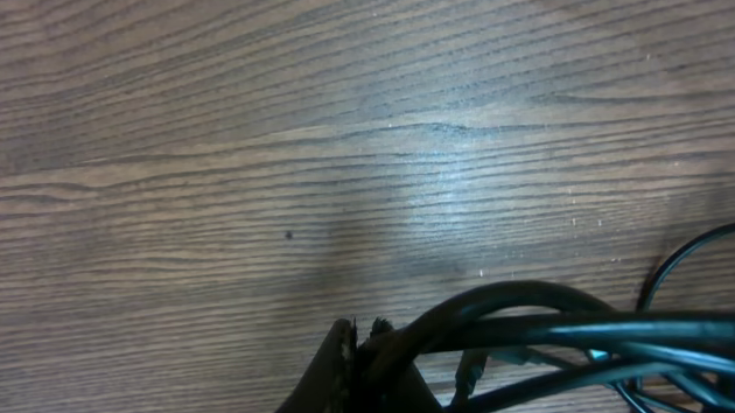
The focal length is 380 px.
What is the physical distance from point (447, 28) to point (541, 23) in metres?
0.048

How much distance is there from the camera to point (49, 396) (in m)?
0.197

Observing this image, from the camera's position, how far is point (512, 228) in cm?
19.0

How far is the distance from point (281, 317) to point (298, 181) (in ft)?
0.230

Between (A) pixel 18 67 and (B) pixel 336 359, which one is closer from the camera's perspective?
(B) pixel 336 359

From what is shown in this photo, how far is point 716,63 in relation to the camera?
0.188 metres

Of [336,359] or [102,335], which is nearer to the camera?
[336,359]

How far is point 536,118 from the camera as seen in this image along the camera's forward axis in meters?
0.191

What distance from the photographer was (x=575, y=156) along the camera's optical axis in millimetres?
190

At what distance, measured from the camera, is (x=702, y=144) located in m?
0.188

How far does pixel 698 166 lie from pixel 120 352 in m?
0.310

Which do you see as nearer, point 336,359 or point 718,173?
point 336,359

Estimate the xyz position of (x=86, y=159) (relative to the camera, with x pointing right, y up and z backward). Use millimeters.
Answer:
(-149, 25, -200)

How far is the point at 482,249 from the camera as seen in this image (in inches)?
7.49

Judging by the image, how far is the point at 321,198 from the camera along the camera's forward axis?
194 mm

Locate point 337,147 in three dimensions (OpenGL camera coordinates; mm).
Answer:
(-15, 30, -195)

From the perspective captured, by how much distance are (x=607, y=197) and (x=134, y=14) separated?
264 millimetres

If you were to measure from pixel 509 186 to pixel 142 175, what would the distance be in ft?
0.622

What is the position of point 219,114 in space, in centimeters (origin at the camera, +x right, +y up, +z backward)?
(-7.7, 4.8, -19.8)

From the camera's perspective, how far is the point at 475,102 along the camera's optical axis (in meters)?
0.192
